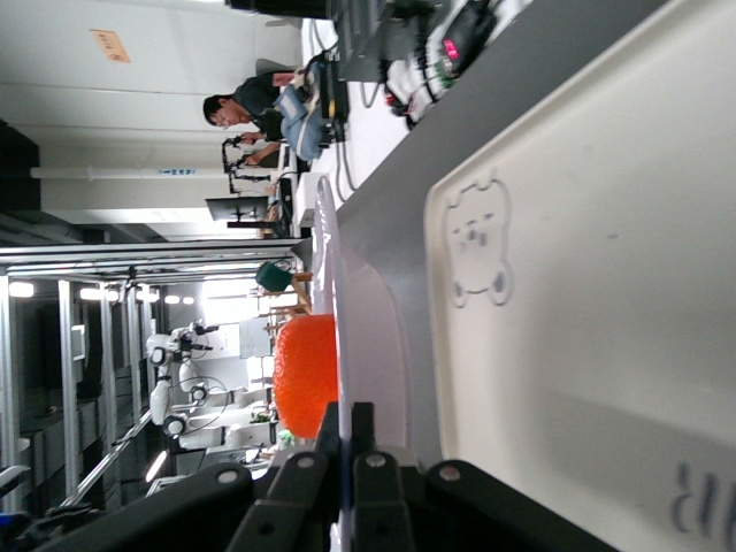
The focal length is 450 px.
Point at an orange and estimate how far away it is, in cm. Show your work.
Pixel: (305, 355)
Edges: (305, 316), (305, 437)
Size in pixels = 437 - 316 = 121 px
Physical size ≈ 5.7 cm
Depth = focal length × physical size / size in pixels = 450 × 5.7 / 121 = 21.2 cm
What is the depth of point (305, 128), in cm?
109.8
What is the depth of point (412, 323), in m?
0.510
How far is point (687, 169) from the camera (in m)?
0.178
